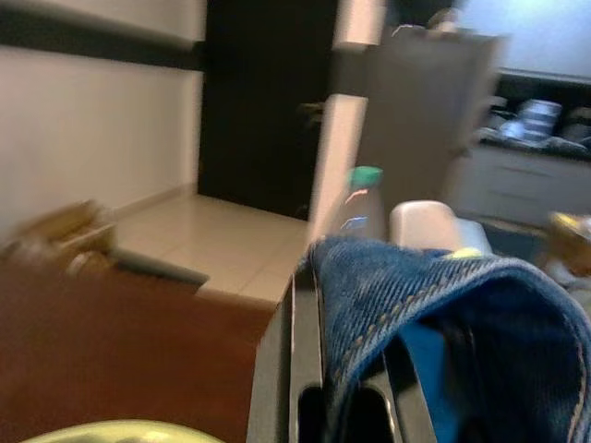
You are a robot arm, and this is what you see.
(1) Is the point at 484,281 less than 2.8 centimetres out from the lens? Answer yes or no.
Solution: No.
(2) From where this photo was taken, how far away is the point at 535,353, in centimetres? Reply in plain English.
Solution: The estimated depth of the point at 535,353 from the camera is 8.0 centimetres.
(3) Can you tell how far the point at 500,402 is from the camera, in centimetres? Reply in plain English.
Solution: The camera depth at the point at 500,402 is 8.7 centimetres.
(4) the depth at the point at 528,375, in centimetres? Reply in plain English.
Solution: By my estimate, the point at 528,375 is 8.2 centimetres from the camera.
(5) For the point at 474,417 and the point at 379,309, whose distance to the camera is larger? Reply in plain English.
Solution: Out of the point at 474,417 and the point at 379,309, the one further from the camera is the point at 474,417.
(6) From where this photo was taken, how far away is the point at 331,306, in centimetres? Reply in plain English.
Solution: The z-distance from the camera to the point at 331,306 is 7.4 centimetres.
